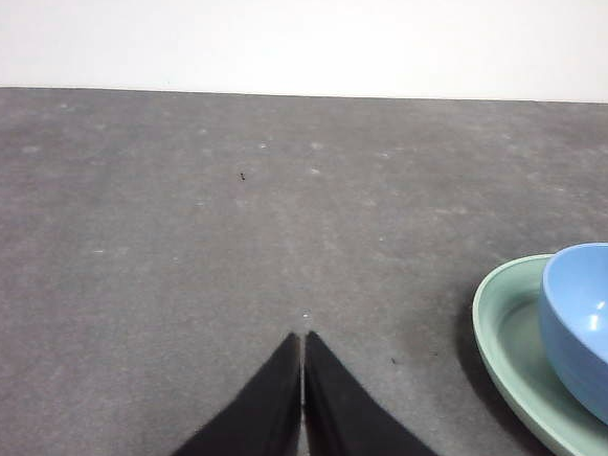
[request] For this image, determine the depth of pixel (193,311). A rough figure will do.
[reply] 30 centimeters.
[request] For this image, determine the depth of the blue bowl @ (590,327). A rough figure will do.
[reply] 29 centimeters.
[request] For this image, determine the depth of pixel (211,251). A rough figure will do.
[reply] 36 centimeters.
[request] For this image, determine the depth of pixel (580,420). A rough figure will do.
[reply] 25 centimeters.
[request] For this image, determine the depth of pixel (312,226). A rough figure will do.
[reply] 40 centimeters.
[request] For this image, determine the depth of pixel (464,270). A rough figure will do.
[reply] 37 centimeters.
